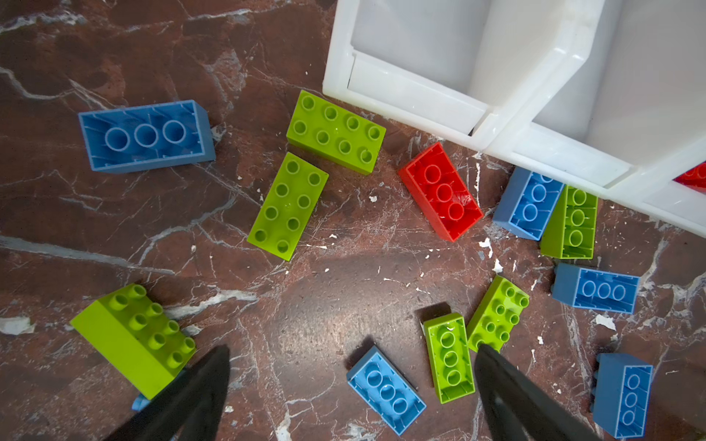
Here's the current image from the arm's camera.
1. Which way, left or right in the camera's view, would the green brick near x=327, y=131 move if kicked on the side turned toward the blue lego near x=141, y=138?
Right
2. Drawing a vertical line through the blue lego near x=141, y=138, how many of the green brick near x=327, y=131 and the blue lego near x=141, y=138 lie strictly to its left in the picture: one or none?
None
